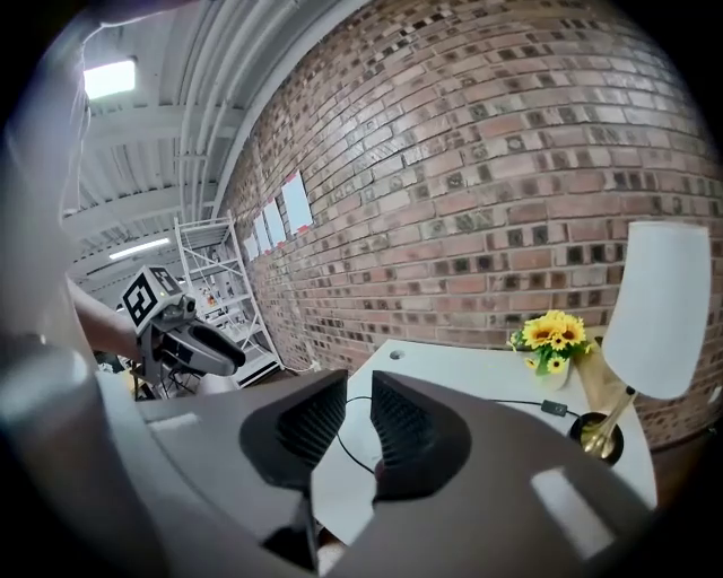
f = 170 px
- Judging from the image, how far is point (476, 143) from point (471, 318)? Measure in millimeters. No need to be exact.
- 521 mm
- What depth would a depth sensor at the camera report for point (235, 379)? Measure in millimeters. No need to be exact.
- 1601 mm
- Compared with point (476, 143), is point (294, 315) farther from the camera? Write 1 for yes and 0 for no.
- 1
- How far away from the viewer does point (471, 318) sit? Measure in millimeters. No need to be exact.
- 489 mm
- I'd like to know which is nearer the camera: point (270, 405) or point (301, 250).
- point (270, 405)
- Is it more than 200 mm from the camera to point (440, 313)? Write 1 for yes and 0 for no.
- 1
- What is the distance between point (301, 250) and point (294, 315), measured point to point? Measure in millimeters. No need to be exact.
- 561 mm
